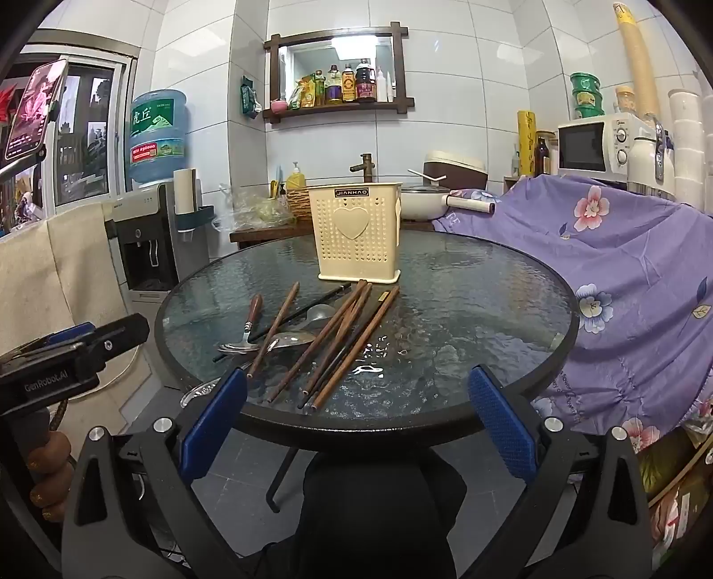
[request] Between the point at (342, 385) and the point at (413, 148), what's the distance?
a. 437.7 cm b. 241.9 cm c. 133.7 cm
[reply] c
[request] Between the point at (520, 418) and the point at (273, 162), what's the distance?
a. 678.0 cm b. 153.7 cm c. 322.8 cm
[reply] b
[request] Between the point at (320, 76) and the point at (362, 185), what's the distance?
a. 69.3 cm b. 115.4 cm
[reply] b
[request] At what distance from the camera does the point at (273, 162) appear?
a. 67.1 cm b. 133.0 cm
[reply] b
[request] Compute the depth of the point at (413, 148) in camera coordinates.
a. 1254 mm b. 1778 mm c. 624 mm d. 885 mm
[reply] a
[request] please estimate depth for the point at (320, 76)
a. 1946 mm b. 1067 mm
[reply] b
